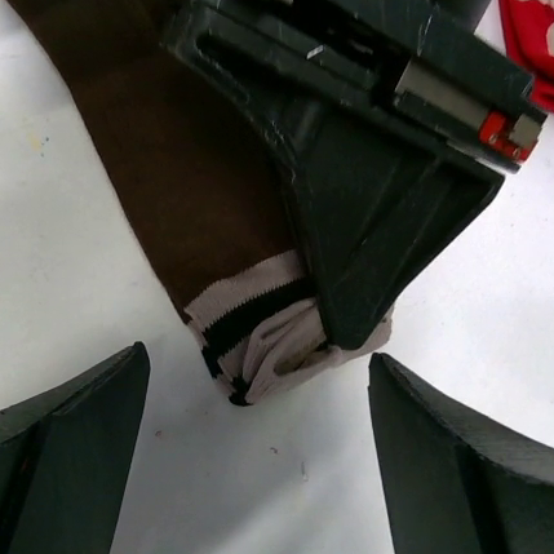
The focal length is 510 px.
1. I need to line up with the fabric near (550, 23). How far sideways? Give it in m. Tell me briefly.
My estimate is 0.174 m to the right.
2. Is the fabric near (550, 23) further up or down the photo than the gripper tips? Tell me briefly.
In the photo, the fabric near (550, 23) appears further up.
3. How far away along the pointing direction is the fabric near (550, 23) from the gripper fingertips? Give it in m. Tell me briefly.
I'd say 0.254 m.
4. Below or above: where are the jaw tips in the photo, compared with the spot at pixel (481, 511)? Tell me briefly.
In the photo, the jaw tips are above the spot at pixel (481, 511).
